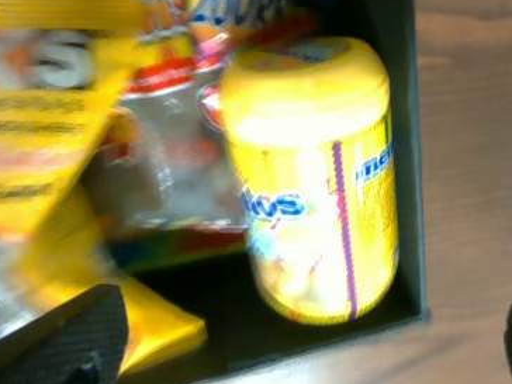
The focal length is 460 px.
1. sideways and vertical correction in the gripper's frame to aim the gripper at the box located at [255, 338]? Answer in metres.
left: 0.021 m, then down: 0.067 m
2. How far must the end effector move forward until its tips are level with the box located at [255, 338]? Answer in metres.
0.051 m
